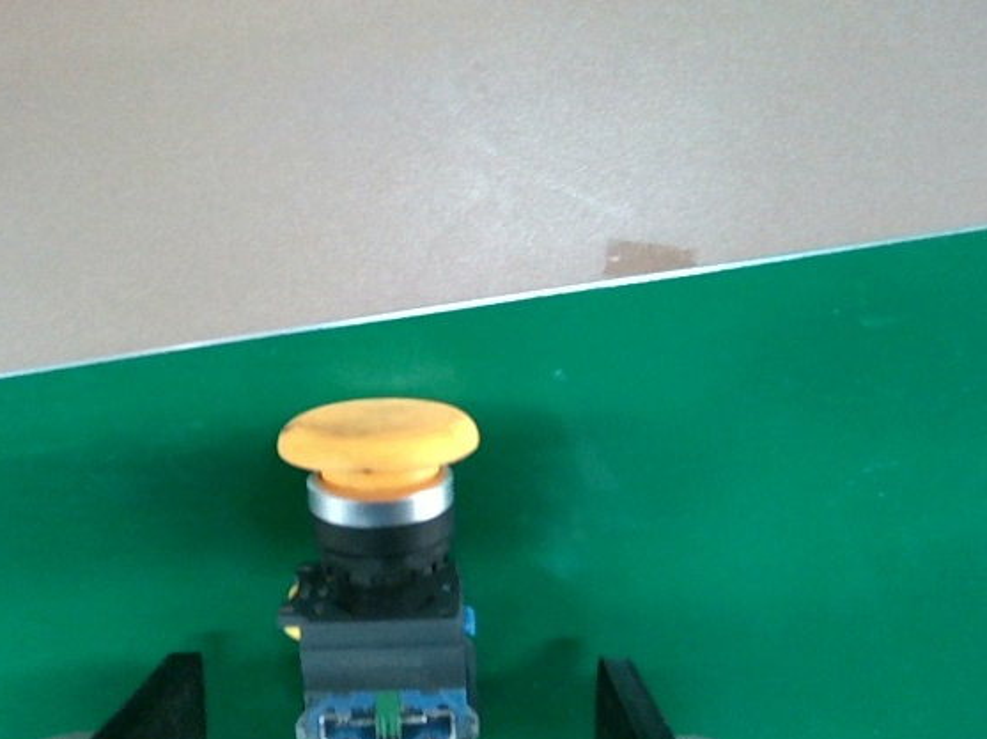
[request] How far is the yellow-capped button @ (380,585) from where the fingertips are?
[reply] 4.3 cm.
